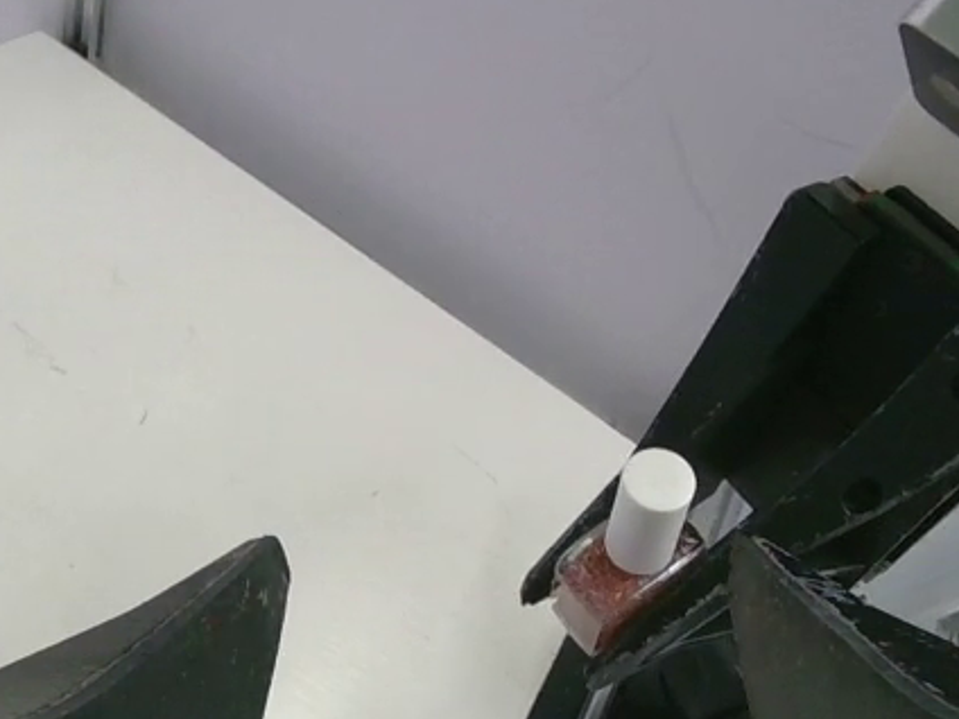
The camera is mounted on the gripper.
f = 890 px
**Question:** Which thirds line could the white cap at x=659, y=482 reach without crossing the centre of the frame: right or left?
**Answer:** right

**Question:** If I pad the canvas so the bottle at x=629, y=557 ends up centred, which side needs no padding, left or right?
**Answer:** left

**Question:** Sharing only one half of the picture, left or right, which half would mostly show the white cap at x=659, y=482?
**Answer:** right

